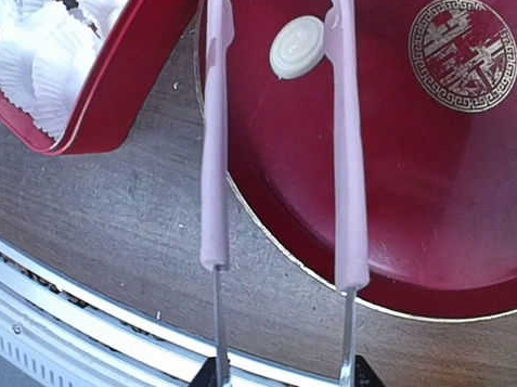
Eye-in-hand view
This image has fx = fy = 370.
If the red box at <162, 5> is the target, which direction of camera turn would correct the aim, left or right?
1. right 2. left
Answer: 2
Which side of the image centre is crowded by the red plate at <489, 48>, left or right?
1. right 2. left
Answer: 1
